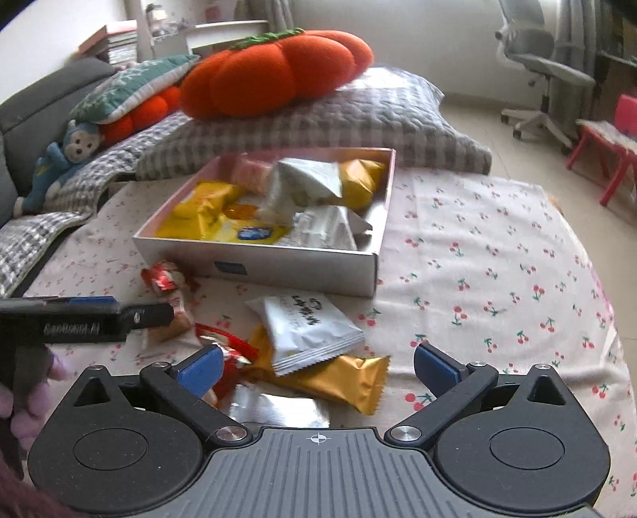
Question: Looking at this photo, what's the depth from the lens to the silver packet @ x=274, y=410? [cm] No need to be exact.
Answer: 16

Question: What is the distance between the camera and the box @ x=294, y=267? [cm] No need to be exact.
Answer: 23

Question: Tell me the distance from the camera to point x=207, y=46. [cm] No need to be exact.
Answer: 120

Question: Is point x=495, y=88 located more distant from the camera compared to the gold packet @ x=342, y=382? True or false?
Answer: True

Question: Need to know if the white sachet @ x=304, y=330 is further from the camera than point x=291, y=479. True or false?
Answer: True

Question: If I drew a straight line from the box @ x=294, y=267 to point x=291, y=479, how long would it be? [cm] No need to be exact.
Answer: 19

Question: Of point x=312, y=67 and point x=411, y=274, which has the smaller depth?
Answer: point x=411, y=274

